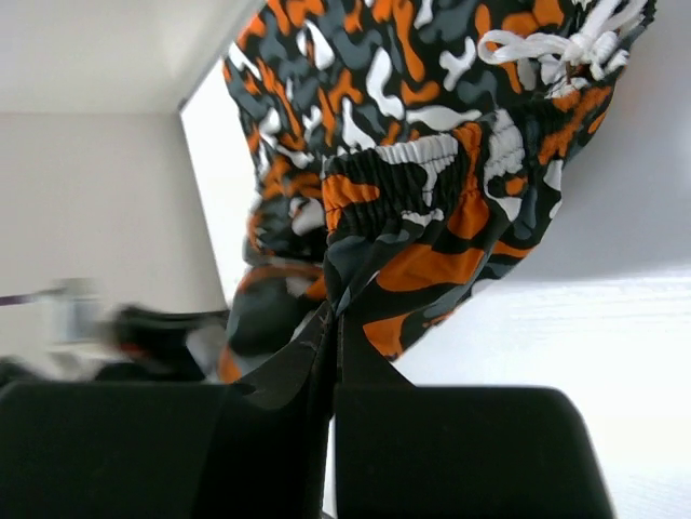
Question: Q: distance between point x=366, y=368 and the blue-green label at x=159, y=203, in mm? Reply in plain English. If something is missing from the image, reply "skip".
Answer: skip

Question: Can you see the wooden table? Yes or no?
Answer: no

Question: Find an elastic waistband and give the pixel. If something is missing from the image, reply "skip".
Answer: x=421, y=162

